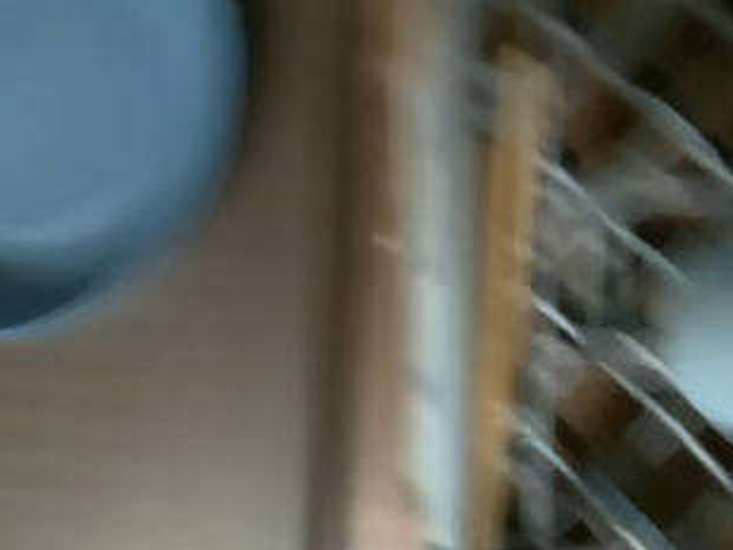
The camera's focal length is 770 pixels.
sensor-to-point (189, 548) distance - 32.1 centimetres.
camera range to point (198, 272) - 32.6 centimetres.
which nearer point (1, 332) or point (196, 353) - Point (1, 332).
